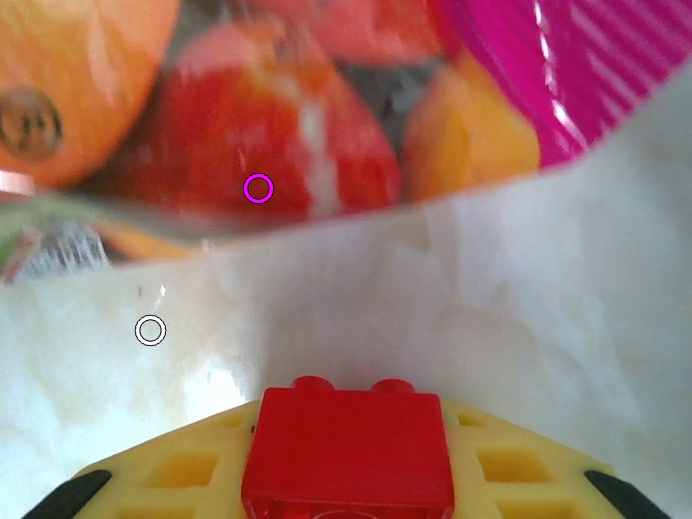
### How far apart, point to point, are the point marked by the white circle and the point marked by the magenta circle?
6.6 cm

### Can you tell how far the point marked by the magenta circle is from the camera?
5.4 cm

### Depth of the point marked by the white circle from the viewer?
10.3 cm

